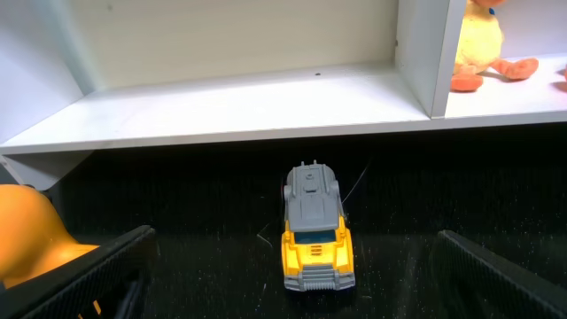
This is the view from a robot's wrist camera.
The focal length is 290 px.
Toward which side of the frame must the yellow plush duck at <483, 44> be moved to get to the orange duck toy at <26, 235>? Say left or right. Left
What is the depth of the yellow plush duck at <483, 44> relative to the orange duck toy at <26, 235>, as seen from the camera: closer or farther? Farther
To get the orange duck toy at <26, 235> onto the yellow plush duck at <483, 44>, is the required image direction down or up? Up
